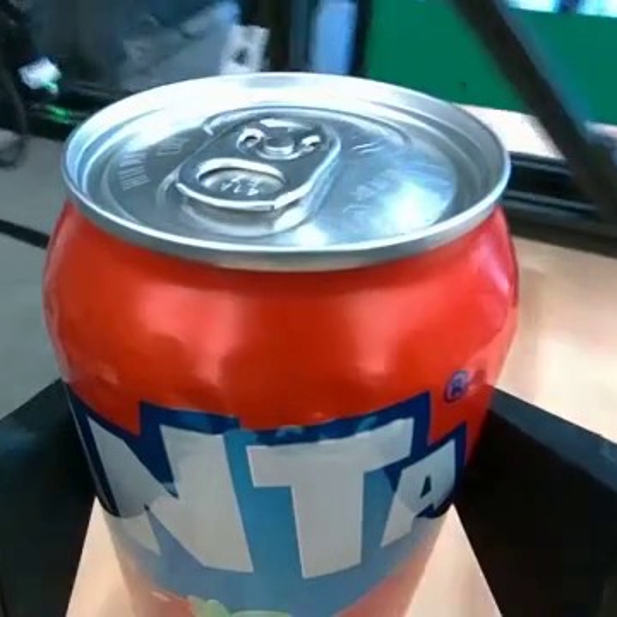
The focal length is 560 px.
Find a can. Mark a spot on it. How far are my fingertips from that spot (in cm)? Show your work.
Where the fingertips would meet: pixel (283, 395), depth ≈ 10.9 cm
Can: pixel (280, 297), depth ≈ 5.8 cm
Ahead = object depth - fingertip depth = 5.8 - 10.9 = -5.1 cm
Right of the fingertips ≈ -0.5 cm
Down from the fingertips ≈ -1.9 cm
Distance = √(ahead² + right² + down²) = √((-5.1)² + (-0.5)² + (-1.9)²) = 5.5 cm
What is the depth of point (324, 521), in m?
0.069
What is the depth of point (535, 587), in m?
0.075
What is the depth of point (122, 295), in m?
0.062
